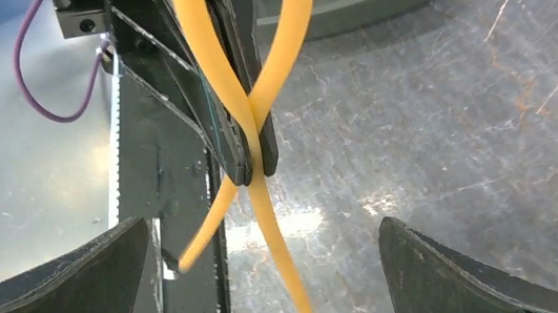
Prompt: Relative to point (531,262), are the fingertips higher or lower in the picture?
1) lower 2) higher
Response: 2) higher

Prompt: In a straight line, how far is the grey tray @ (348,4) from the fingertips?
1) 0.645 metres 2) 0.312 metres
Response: 2) 0.312 metres

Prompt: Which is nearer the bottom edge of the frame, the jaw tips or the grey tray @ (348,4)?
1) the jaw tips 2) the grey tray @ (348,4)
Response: 1) the jaw tips

